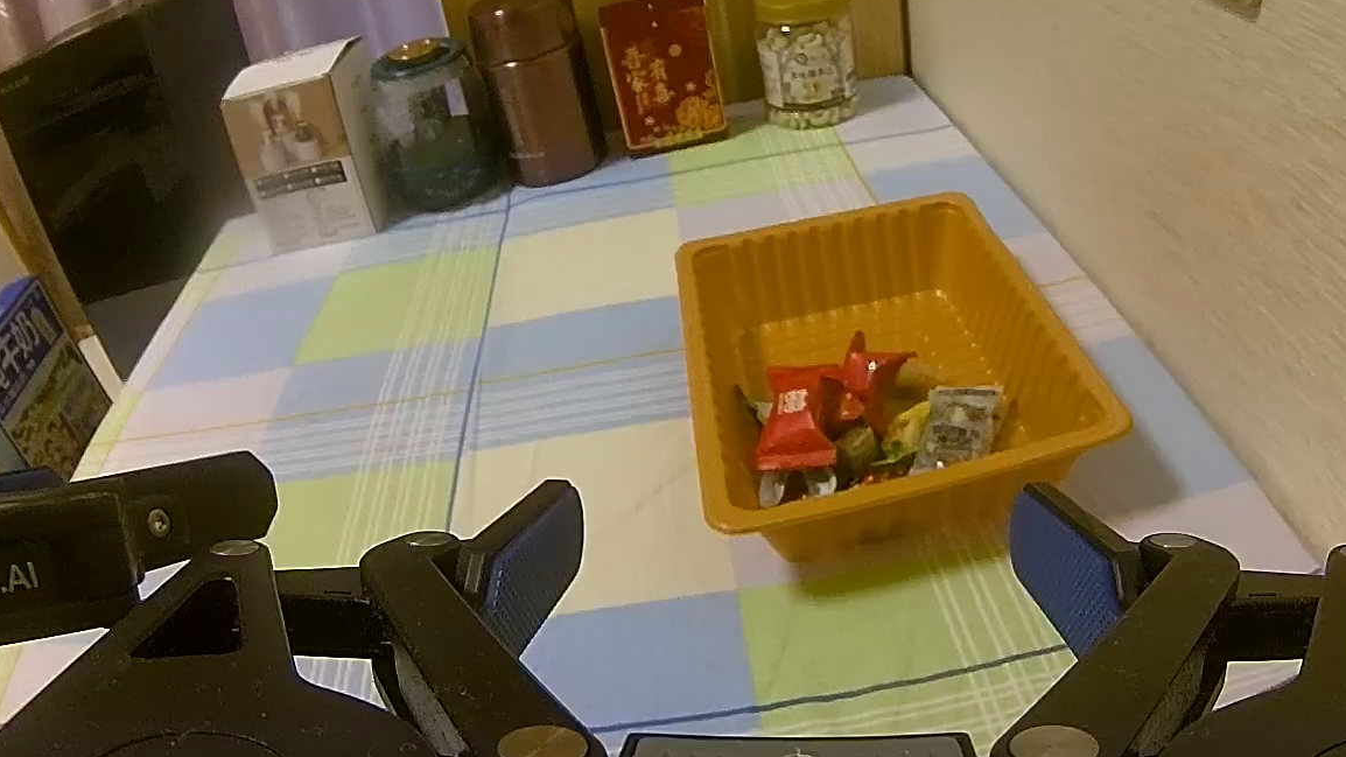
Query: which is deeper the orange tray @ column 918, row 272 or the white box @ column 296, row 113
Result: the white box
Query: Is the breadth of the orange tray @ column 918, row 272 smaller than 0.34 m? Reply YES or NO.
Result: YES
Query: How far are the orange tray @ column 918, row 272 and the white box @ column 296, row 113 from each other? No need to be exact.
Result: about 62 cm
